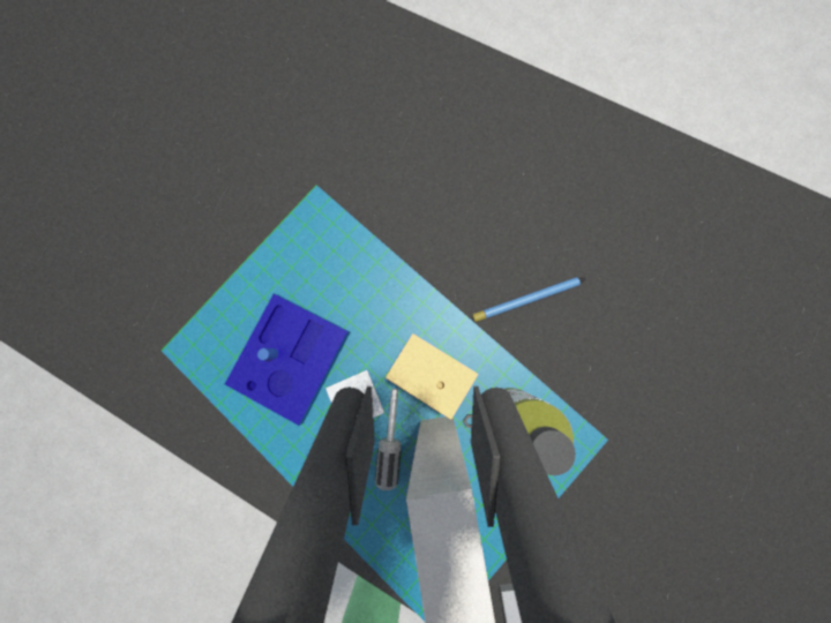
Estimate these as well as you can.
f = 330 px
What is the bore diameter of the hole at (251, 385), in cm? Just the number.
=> 1.1
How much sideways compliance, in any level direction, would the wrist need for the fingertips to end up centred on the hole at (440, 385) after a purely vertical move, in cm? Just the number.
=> 1.5
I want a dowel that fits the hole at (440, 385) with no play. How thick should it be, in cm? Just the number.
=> 0.7
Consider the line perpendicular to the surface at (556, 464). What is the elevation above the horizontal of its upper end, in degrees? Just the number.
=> 90
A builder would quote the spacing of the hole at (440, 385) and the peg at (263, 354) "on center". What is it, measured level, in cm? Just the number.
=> 18.3
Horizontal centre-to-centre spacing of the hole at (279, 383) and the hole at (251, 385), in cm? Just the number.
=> 3.2
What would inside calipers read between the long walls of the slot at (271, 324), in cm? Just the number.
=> 1.3
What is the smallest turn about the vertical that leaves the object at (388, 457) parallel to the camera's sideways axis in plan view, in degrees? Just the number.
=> 85
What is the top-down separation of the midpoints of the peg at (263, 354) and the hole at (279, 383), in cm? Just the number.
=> 3.3
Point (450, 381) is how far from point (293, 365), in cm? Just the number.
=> 17.6
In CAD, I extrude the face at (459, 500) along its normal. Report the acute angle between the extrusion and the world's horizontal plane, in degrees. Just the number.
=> 90
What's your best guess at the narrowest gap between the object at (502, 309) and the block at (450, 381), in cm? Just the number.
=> 4.7
